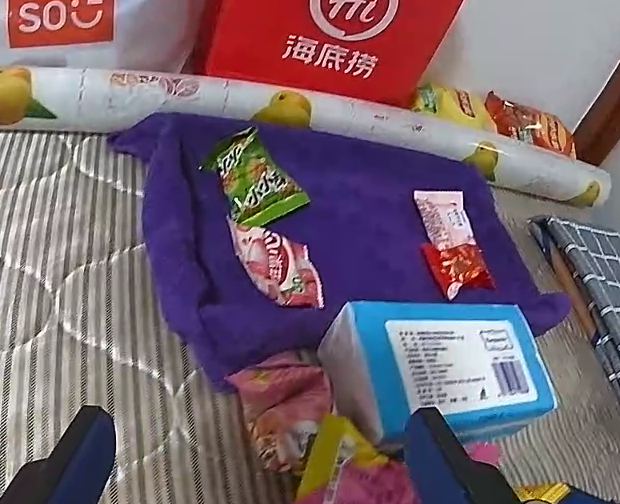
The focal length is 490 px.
I want to know how far the spot at 532,106 is from the camera.
A: 1586 mm
B: 738 mm
-> B
I want to know how far the spot at 401,81 is from the camera.
A: 498 mm
B: 265 mm
-> A
I want to know how far the spot at 495,3 is from the camera.
A: 309 mm
B: 575 mm
C: 90 mm
D: 166 mm
-> B
I want to know how far the spot at 187,484 is from the camera.
A: 244 mm
B: 115 mm
-> A
I want to know how far the spot at 582,163 is from the camera.
A: 360 mm
B: 635 mm
-> B
